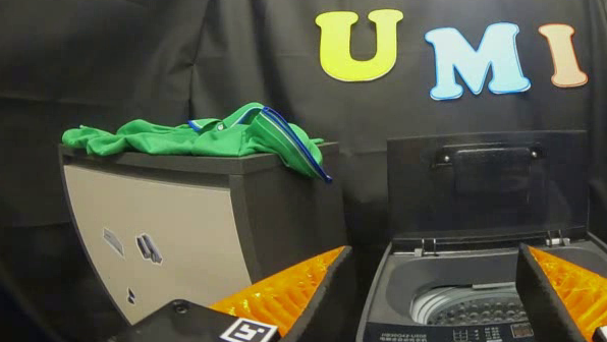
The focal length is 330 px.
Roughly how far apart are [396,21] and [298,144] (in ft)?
3.166

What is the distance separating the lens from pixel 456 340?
0.952 feet

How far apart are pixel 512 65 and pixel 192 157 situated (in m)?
1.053

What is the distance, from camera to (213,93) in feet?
3.790

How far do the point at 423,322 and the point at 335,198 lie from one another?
26.4 cm

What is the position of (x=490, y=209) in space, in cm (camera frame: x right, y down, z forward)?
(29.5, 8.0, 47.9)

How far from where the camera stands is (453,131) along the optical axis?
0.980 meters

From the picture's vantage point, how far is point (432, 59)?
1006 millimetres

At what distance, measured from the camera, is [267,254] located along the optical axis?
11.88 inches

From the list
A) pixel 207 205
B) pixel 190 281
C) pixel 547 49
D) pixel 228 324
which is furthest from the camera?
pixel 547 49

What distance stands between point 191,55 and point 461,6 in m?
1.022

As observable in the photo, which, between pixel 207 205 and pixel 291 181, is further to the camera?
pixel 291 181

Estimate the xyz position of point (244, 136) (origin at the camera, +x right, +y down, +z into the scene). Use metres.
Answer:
(-0.063, -0.038, 0.349)

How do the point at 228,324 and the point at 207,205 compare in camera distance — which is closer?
the point at 228,324

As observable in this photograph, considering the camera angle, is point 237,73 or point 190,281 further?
point 237,73

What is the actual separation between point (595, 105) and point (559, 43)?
12.15 inches

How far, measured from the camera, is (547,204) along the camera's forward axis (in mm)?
436

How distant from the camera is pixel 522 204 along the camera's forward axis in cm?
45.4

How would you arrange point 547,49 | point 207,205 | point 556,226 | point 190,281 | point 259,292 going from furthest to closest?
point 547,49 > point 556,226 > point 190,281 > point 207,205 > point 259,292

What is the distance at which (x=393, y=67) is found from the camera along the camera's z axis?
1054mm

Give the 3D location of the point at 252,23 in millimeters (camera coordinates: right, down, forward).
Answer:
(-241, -606, 1157)

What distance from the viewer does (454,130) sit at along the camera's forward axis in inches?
38.53

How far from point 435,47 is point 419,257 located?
2.799ft
